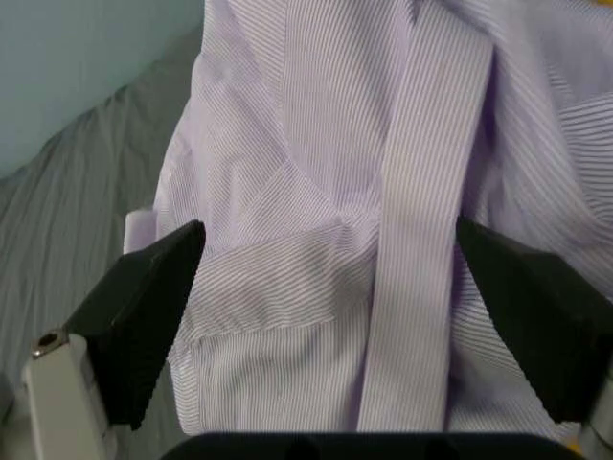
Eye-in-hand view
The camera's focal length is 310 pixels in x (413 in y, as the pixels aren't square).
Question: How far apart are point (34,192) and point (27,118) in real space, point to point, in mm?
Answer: 169mm

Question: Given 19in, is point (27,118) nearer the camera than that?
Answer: no

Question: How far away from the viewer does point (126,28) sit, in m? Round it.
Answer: 0.59m

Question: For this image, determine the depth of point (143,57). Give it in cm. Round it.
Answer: 64cm

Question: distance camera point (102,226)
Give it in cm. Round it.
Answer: 48cm

